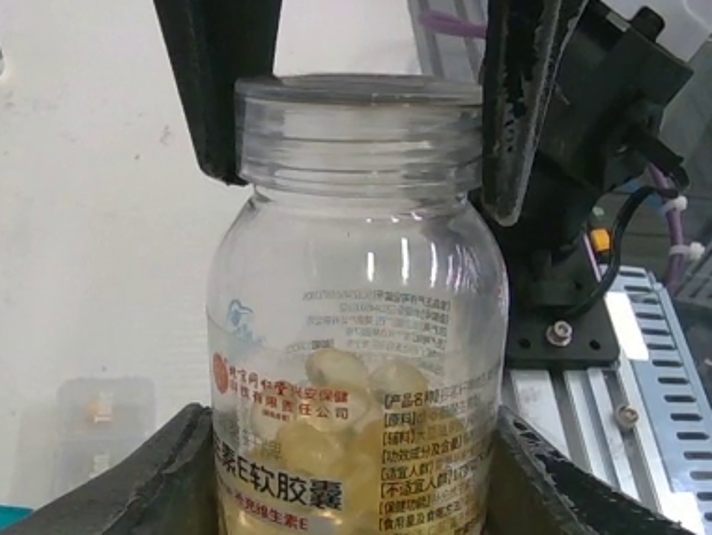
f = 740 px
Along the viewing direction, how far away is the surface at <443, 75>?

52.8 cm.

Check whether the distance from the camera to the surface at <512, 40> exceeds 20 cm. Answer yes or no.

No.

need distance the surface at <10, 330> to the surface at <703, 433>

35.0 cm.

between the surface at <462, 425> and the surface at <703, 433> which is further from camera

The surface at <703, 433>.

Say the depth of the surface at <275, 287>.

10.6 cm.

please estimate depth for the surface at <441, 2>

59.4 cm.

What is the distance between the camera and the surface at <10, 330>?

34.6 cm.

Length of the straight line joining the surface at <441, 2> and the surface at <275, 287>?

53.7 cm.

